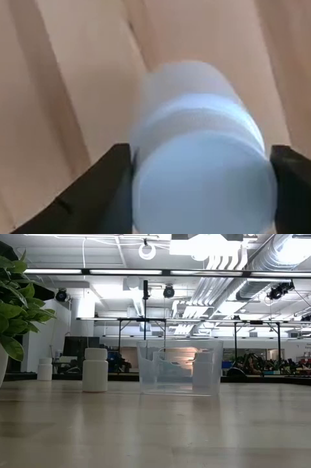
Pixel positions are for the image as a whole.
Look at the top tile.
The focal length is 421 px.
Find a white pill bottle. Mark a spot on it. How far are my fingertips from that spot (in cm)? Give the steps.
Where the fingertips would meet: pixel (209, 161), depth ≈ 10.9 cm
White pill bottle: pixel (193, 147), depth ≈ 9.3 cm
Ahead = object depth - fingertip depth = 9.3 - 10.9 = -1.6 cm
Right of the fingertips ≈ -0.5 cm
Down from the fingertips ≈ -0.6 cm
Straight-line distance = √(ahead² + right² + down²) = √((-1.6)² + (-0.5)² + (-0.6)²) = 1.8 cm
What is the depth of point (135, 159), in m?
0.098
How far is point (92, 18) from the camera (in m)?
0.183
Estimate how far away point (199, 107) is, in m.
0.106
